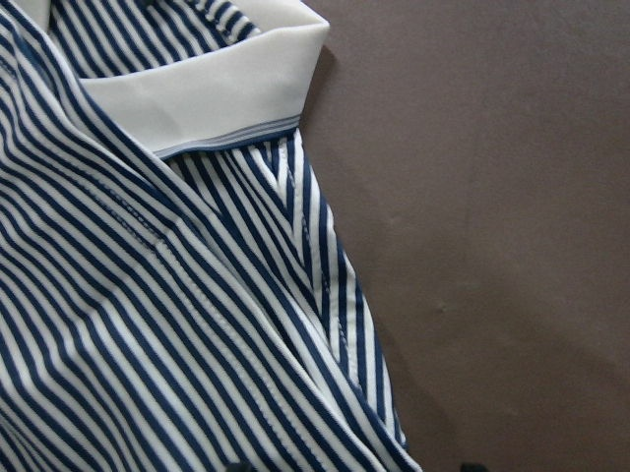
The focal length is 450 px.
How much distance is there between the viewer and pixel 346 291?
0.160m

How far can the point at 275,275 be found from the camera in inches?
6.50

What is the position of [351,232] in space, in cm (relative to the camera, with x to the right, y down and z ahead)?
(1.3, -0.1, 16.6)

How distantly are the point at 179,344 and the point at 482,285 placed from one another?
4.24 inches

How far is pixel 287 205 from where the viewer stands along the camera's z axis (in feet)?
0.542

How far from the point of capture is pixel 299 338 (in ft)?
0.512

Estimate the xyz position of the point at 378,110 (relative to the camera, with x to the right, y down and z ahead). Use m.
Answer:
(0.023, -0.047, 0.172)

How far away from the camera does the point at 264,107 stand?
170 millimetres

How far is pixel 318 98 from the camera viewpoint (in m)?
0.176

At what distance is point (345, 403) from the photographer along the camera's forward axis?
0.150m

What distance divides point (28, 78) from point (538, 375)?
0.223m

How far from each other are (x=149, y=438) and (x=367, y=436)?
2.90 inches

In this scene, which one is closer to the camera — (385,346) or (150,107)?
(385,346)

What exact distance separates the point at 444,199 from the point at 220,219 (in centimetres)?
8.2

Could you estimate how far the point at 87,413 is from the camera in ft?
0.526

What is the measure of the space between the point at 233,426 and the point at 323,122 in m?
0.114

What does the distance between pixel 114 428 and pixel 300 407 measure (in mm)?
66

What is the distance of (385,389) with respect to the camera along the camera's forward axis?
0.154m

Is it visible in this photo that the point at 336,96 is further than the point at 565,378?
Yes

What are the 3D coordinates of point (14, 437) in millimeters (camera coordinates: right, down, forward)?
(-111, 75, 166)
